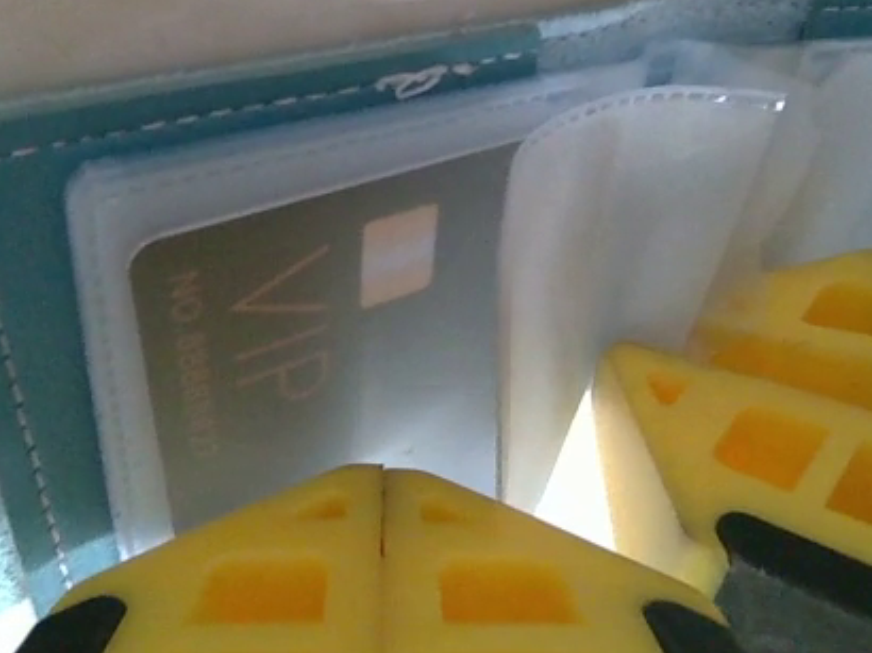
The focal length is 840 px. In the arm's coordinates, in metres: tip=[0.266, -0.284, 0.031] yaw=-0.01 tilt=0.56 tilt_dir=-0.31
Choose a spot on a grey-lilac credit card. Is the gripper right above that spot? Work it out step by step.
Grey-lilac credit card: pixel (286, 349)
Spot straight below the gripper: (348, 458)
Error right in the image: about -0.006 m
Error up in the image: about 0.020 m
Image right, in the arm's axes = (cos(yaw), sin(yaw)) = (cos(-0.01), sin(-0.01)) = (1.000, -0.010)
Image up, in the arm's axes = (-sin(yaw), cos(yaw)) = (0.010, 1.000)
Move = error right * image right + error up * image up = -0.006 * (1.000, -0.010) + 0.020 * (0.010, 1.000) = (-0.006, 0.020) m
Goal = tip + move = (0.266, -0.284) + (-0.006, 0.020) = (0.260, -0.264) m
Distance to move = sqrt((-0.006)^2 + 0.020^2) = 0.021 m
Lined up (within 0.02 m)? 0.021 >= 0.02, so no
